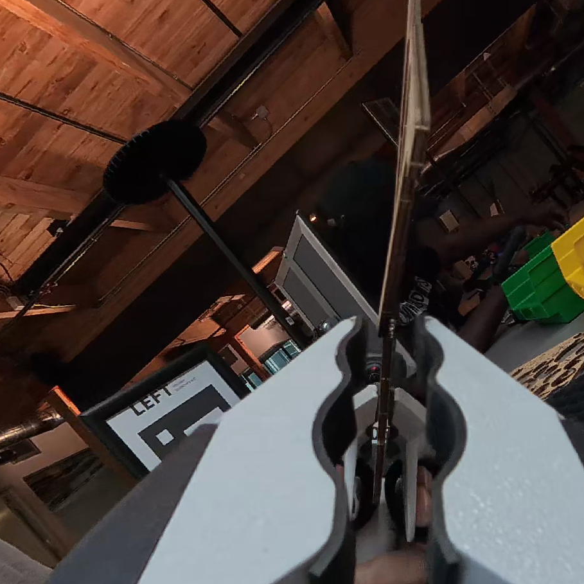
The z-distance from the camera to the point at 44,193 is 4.49 metres.
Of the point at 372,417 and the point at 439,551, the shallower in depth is the point at 439,551.
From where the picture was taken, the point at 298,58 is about 5.29 metres away.
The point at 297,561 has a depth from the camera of 0.07 metres.
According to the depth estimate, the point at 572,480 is 0.07 metres from the camera.
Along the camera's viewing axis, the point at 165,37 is 4.11 metres out.
